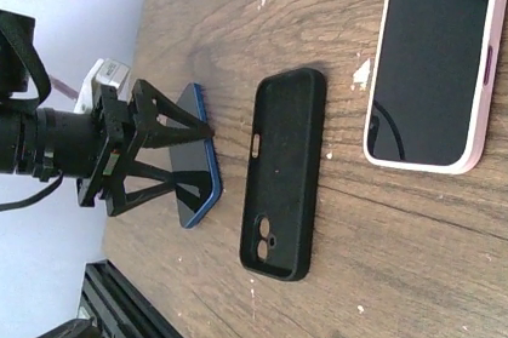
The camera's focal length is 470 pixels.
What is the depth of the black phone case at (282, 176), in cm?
34.8
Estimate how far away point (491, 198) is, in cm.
22.7
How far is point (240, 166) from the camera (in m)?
0.413
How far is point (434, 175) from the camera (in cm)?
25.3
